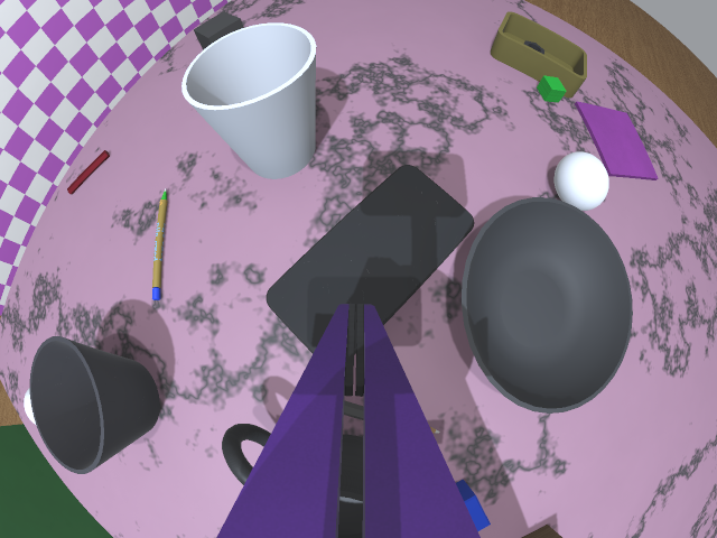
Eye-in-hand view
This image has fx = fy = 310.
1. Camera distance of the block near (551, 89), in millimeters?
Roughly 233 millimeters.
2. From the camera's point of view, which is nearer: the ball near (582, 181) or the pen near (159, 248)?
The ball.
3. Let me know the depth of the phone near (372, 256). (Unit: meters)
Roughly 0.205 meters.
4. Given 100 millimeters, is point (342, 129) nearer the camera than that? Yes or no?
No.
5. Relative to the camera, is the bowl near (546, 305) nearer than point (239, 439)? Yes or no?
No.
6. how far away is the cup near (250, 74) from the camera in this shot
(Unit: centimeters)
Roughly 18.7 centimeters.
